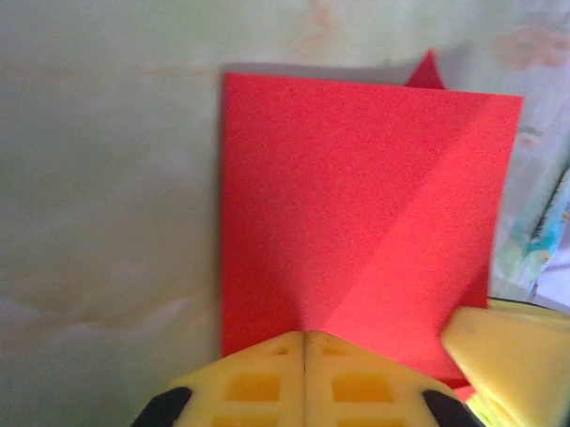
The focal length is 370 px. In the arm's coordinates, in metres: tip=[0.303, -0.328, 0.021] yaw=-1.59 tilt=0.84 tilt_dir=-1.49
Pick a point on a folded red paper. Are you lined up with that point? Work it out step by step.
Folded red paper: at (357, 203)
Going straight down, the gripper lands at: (304, 327)
Gap right in the image ≈ 0.015 m
Gap up in the image ≈ 0.030 m
Image right, in the arm's axes = (cos(yaw), sin(yaw)) = (cos(-1.59), sin(-1.59)) = (-0.019, -1.000)
Image up, in the arm's axes = (-sin(yaw), cos(yaw)) = (1.000, -0.019)
Move = gap right × image right + gap up × image up = 0.015 × (-0.019, -1.000) + 0.030 × (1.000, -0.019) = (0.030, -0.016) m
New position = tip + move = (0.303, -0.328) + (0.030, -0.016) = (0.333, -0.344) m
Distance to move = √(0.030² + (-0.016)²) = 0.034 m
Lined up (within 0.02 m)? 0.034 ≥ 0.02, so no
